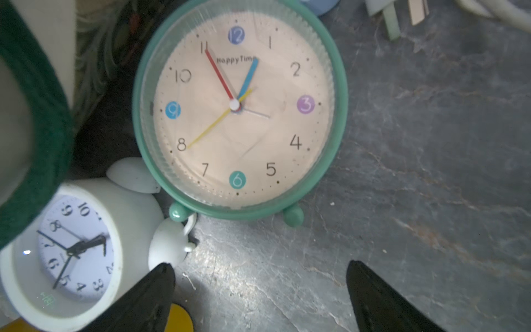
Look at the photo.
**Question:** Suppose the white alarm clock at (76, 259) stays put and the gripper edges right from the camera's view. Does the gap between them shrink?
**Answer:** no

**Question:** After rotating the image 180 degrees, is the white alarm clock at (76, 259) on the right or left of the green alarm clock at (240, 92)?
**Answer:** right

